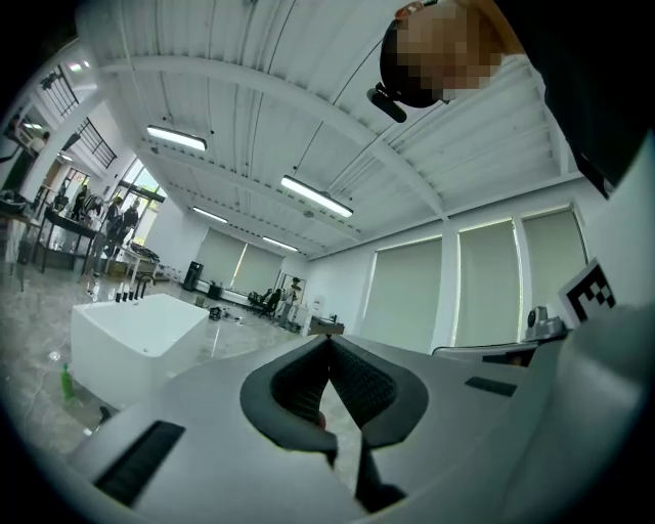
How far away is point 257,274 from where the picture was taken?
5082mm

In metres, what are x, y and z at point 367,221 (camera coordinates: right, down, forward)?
(0.871, -0.812, 3.139)

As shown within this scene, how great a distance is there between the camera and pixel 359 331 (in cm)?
308.7

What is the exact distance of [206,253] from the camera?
4.510 metres

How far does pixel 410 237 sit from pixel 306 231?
2855mm

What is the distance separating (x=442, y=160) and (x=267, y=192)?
9.444 feet

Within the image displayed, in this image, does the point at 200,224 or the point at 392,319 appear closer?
the point at 392,319

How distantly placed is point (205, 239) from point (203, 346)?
13.379ft

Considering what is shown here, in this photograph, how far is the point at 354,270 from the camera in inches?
150.74

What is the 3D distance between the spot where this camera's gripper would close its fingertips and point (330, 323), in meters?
3.344

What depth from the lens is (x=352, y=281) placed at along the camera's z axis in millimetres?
3737

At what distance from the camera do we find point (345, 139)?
1545mm

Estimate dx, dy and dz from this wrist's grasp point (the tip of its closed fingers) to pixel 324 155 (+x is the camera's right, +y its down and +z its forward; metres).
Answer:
(-0.027, -1.459, 1.726)

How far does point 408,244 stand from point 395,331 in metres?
1.625

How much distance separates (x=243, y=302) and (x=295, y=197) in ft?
14.314

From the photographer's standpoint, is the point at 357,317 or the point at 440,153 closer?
the point at 440,153

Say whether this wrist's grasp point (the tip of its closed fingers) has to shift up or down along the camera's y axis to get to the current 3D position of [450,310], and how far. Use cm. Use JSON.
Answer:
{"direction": "down", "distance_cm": 60.9}

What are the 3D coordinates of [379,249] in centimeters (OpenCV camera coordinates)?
(118.4, -24.7, 336.9)

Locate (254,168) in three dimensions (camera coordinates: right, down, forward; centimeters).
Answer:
(-126.2, -161.2, 234.1)

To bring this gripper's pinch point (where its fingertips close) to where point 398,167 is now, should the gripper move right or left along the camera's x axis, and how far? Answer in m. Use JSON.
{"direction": "right", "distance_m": 0.814}

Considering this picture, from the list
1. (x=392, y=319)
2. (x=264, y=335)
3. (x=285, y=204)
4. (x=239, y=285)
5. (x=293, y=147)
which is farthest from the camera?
(x=239, y=285)

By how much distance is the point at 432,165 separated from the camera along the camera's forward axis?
1.499 m

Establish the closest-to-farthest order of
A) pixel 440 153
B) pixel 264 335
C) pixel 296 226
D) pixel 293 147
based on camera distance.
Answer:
pixel 440 153 < pixel 293 147 < pixel 264 335 < pixel 296 226

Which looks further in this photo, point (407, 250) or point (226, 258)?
point (226, 258)

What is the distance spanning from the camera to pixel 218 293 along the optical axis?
4.896 meters

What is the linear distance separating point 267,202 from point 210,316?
3.080 m

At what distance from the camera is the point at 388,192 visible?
7.214 ft
